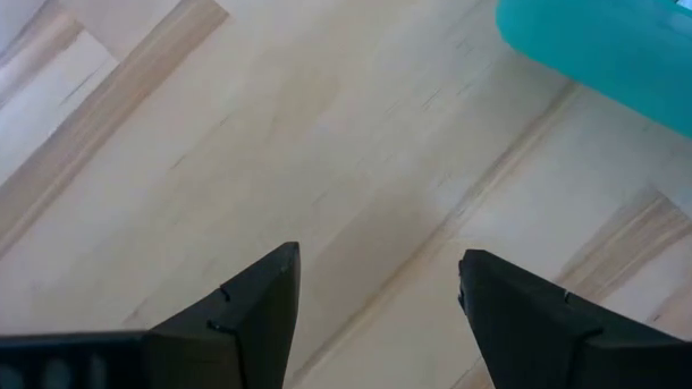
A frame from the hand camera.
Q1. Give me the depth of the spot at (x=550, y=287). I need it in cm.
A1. approximately 7.8 cm

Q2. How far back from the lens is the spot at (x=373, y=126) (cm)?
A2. approximately 17.3 cm

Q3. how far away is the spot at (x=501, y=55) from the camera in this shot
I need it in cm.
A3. approximately 17.3 cm

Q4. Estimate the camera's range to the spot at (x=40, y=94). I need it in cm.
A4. approximately 17.9 cm

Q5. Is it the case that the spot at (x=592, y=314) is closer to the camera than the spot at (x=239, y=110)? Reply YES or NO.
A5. YES

